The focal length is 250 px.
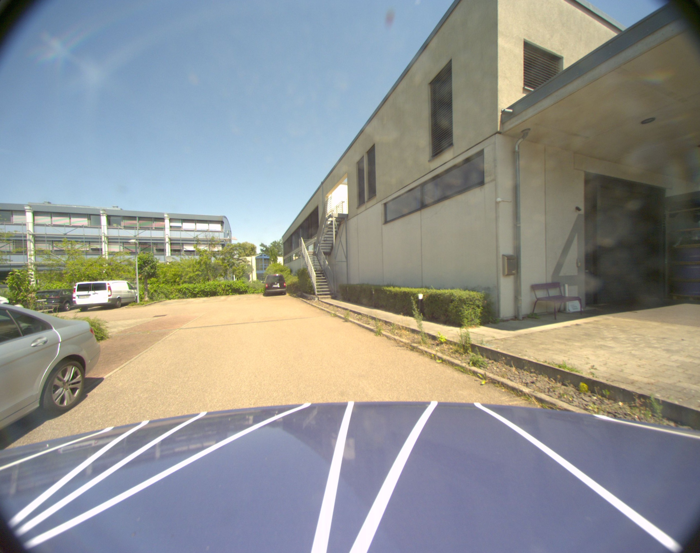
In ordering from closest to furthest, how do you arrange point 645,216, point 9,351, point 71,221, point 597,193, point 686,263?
point 9,351 < point 597,193 < point 686,263 < point 645,216 < point 71,221

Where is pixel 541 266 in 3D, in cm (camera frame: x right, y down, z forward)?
(511, -35, 661)

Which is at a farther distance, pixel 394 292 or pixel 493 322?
pixel 394 292

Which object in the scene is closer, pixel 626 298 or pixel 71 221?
pixel 626 298

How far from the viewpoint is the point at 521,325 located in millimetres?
6179

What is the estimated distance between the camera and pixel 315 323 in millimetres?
8954

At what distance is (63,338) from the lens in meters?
3.26

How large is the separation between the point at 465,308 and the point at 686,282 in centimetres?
956

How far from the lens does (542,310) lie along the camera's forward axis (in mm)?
6673

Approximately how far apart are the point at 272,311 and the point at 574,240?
40.6 feet

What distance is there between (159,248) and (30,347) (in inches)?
1433

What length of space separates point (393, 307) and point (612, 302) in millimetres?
7785

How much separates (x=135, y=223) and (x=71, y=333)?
127ft

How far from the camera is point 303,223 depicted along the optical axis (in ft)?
99.3

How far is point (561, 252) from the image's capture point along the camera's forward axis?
274 inches

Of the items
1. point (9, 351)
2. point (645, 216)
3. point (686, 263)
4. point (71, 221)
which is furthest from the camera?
point (71, 221)

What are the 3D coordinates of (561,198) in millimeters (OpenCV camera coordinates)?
(5908, -2270, 6924)

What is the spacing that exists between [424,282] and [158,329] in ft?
32.8

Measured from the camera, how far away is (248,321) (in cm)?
1001

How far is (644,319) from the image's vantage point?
6482 mm

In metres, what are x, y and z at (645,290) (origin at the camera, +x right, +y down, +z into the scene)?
(11.46, 0.44, 9.59)

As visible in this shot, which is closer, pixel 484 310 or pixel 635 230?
pixel 484 310

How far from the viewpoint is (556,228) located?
6.84 metres
